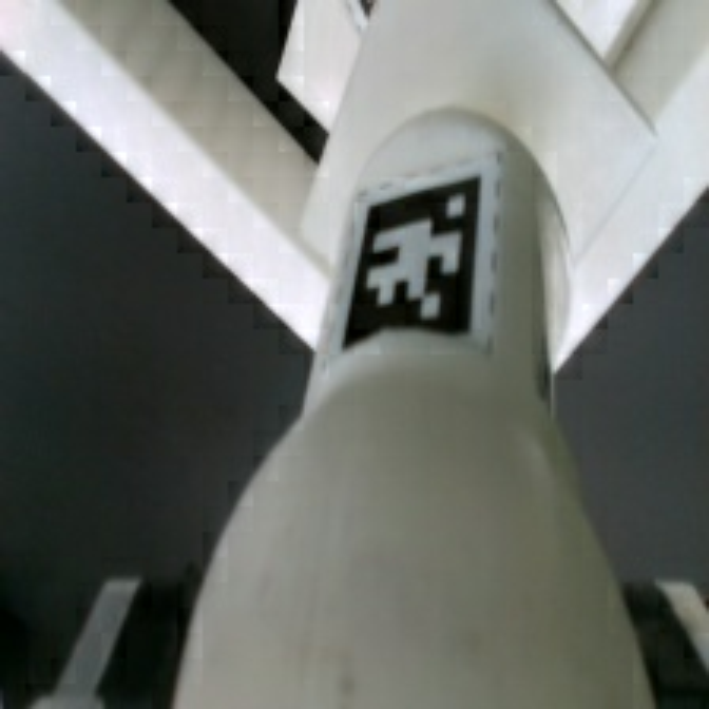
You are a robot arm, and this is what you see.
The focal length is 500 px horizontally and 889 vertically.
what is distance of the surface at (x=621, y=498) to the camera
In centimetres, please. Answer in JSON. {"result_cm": 24.1}
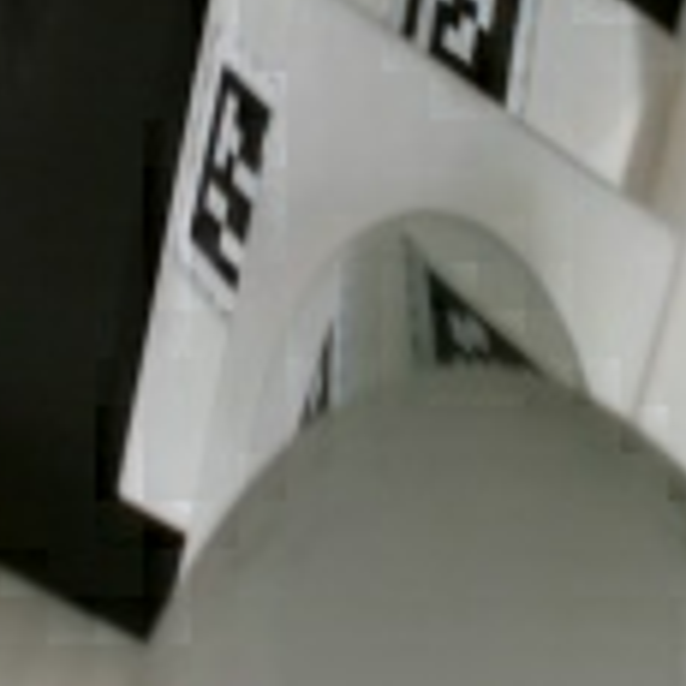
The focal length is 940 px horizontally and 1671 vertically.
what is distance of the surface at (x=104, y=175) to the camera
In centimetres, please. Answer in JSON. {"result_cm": 18.6}
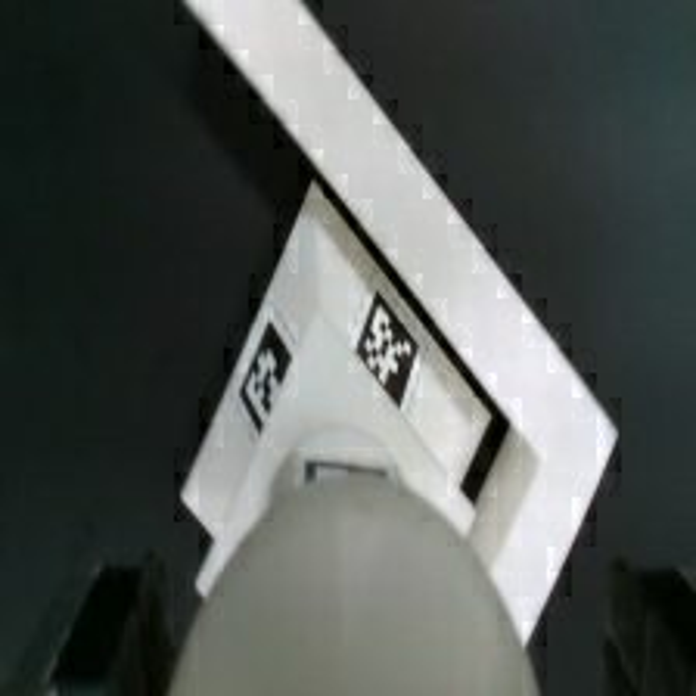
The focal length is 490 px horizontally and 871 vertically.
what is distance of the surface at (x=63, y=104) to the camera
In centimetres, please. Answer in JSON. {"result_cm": 18.3}
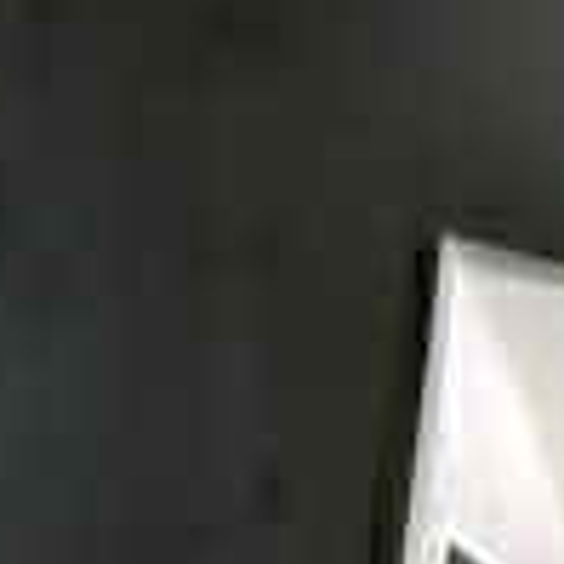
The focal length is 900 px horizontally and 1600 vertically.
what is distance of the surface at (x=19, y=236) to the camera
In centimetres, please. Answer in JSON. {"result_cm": 18.4}
